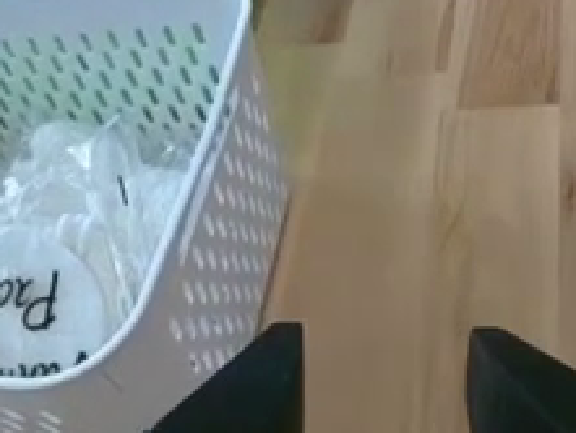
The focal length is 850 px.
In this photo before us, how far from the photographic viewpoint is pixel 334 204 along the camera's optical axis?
0.31 meters

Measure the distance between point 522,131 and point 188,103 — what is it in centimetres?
12.2

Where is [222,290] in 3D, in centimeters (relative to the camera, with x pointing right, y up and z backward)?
(-1.8, -2.1, -24.4)

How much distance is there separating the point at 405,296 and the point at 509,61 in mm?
115

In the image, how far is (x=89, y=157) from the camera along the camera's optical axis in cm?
26.7

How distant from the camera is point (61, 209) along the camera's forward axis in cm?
26.3

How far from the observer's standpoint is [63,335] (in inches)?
9.97

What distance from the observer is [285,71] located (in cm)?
36.5

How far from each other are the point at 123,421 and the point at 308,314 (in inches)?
3.47

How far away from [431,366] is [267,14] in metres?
0.20

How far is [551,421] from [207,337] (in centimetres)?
16.3

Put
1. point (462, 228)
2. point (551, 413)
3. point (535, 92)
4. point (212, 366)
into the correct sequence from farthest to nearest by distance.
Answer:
point (535, 92) > point (462, 228) > point (212, 366) > point (551, 413)

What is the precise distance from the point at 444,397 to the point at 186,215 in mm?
98

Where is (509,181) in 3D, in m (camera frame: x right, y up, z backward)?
(0.078, 0.012, -0.294)

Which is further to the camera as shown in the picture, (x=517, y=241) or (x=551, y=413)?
(x=517, y=241)

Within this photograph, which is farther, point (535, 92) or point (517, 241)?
point (535, 92)

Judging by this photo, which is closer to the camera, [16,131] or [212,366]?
[212,366]

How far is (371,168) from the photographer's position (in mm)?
316

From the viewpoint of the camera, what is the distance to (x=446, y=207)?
294 millimetres

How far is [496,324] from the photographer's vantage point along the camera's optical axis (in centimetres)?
26.0

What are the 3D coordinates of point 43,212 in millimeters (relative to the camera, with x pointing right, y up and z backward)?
(-75, 1, -263)

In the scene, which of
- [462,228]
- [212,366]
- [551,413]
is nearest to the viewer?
[551,413]

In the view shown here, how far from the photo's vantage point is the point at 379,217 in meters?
0.30
